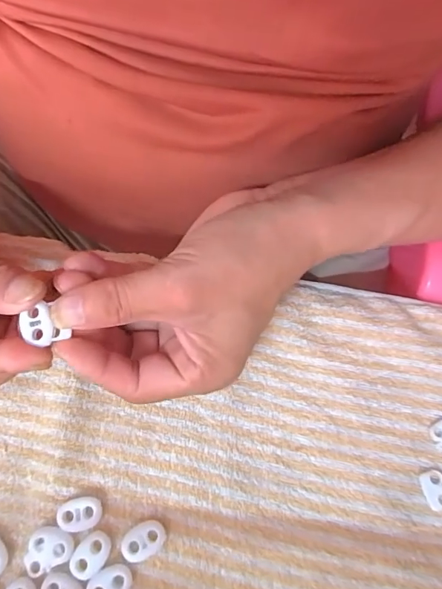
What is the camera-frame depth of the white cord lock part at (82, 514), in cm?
22.5
